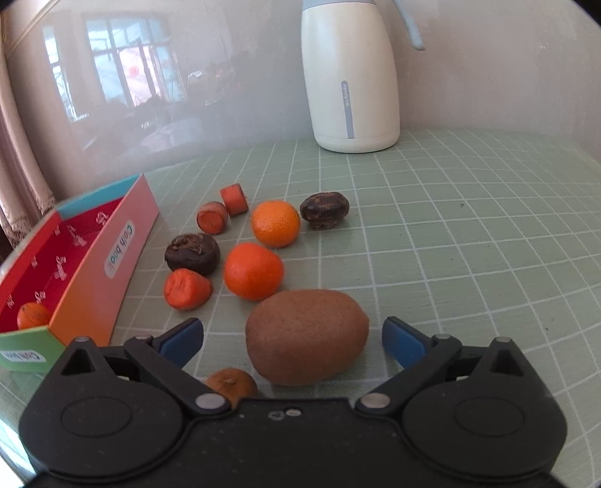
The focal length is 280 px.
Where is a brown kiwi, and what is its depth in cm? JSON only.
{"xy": [306, 336], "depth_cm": 11.7}
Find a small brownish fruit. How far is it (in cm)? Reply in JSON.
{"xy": [231, 383], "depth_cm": 12.1}
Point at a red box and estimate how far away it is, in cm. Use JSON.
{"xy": [94, 263], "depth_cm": 18.2}
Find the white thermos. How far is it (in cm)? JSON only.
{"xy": [351, 71], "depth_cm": 28.4}
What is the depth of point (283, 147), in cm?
42.4
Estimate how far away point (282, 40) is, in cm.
36.0
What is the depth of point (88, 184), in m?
0.56
